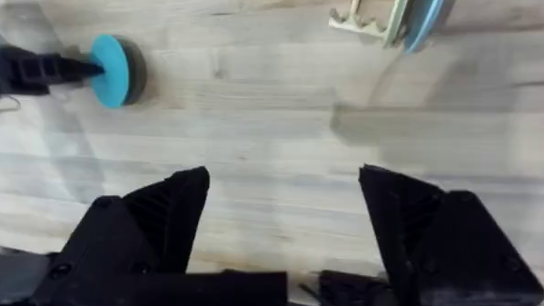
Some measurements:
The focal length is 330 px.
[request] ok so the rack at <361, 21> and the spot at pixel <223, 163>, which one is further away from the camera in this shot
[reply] the spot at pixel <223, 163>
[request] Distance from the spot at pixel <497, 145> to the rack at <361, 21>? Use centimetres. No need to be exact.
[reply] 22 centimetres
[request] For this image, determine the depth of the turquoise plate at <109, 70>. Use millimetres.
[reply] 538 millimetres
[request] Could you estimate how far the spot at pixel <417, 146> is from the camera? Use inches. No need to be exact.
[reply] 17 inches
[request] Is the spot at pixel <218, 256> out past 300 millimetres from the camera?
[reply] yes
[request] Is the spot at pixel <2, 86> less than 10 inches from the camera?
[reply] no
